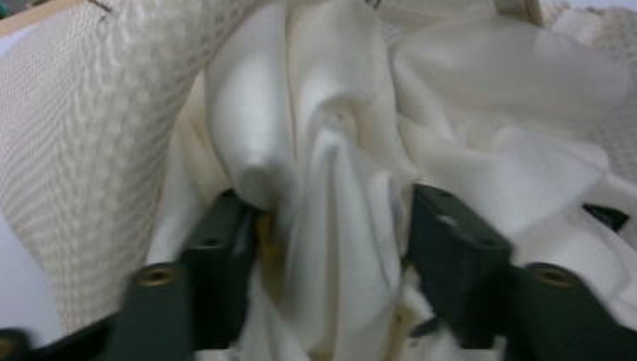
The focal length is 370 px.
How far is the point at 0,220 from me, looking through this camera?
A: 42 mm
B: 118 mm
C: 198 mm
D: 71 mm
C
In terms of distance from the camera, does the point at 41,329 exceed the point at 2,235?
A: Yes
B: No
B
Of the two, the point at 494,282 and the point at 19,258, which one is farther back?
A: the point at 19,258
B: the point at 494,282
A
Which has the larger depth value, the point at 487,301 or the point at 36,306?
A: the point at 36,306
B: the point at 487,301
A
